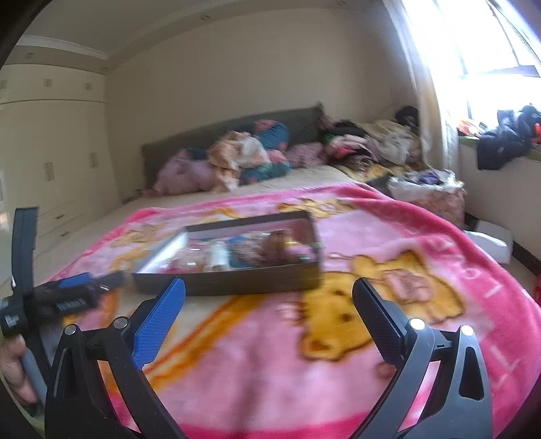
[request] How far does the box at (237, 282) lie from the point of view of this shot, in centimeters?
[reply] Approximately 25.7 cm
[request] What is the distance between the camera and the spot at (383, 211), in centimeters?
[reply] Approximately 42.3 cm
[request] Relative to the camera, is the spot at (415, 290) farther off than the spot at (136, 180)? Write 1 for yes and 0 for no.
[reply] 0
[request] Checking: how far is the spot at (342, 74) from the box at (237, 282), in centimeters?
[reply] Approximately 259.3 cm
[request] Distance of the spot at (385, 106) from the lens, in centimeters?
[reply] Approximately 191.4 cm
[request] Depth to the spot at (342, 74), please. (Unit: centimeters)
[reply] Approximately 187.3 cm
